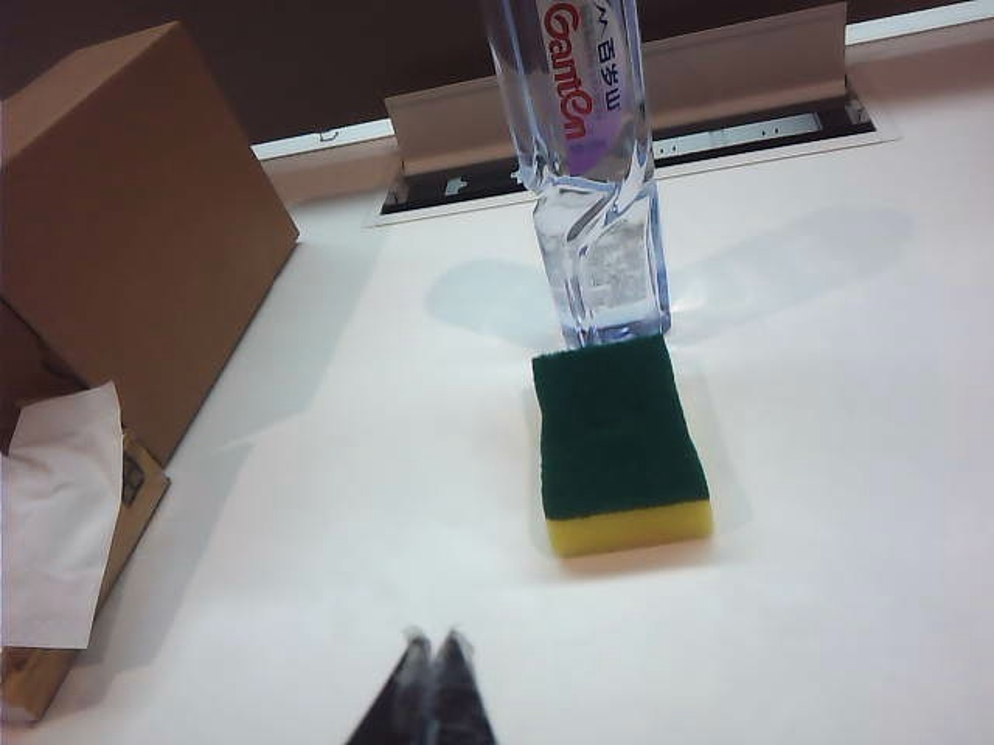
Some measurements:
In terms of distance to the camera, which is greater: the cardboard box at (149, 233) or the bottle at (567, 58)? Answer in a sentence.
Looking at the cardboard box at (149, 233) and the bottle at (567, 58), the one further back is the cardboard box.
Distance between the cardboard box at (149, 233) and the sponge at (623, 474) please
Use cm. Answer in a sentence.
The actual distance between the cardboard box at (149, 233) and the sponge at (623, 474) is close to 31.0 cm.
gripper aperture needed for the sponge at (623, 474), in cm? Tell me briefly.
The true width of the sponge at (623, 474) is 6.6 cm.
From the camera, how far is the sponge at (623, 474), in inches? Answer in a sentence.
Measured from the camera, the sponge at (623, 474) is 11.9 in away.
